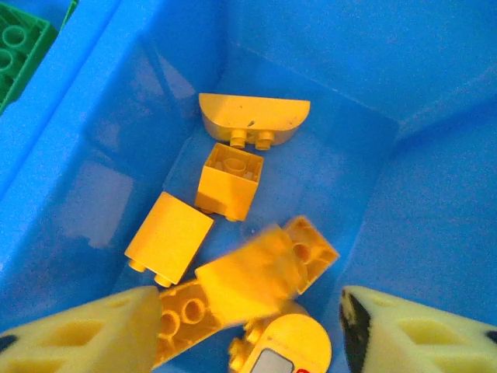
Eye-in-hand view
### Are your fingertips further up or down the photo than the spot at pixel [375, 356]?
up

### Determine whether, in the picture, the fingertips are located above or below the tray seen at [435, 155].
below

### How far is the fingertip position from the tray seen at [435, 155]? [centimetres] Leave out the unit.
12.7

